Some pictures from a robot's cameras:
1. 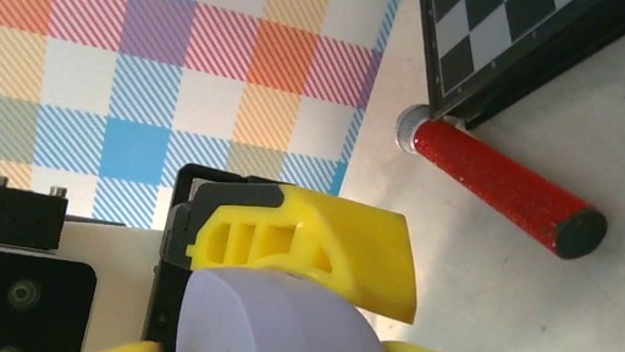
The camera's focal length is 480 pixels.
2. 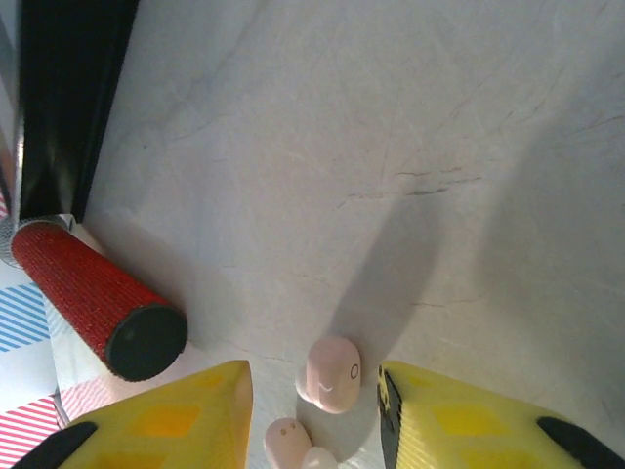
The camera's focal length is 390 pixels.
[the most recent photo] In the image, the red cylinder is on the left.
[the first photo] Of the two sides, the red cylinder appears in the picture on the right.
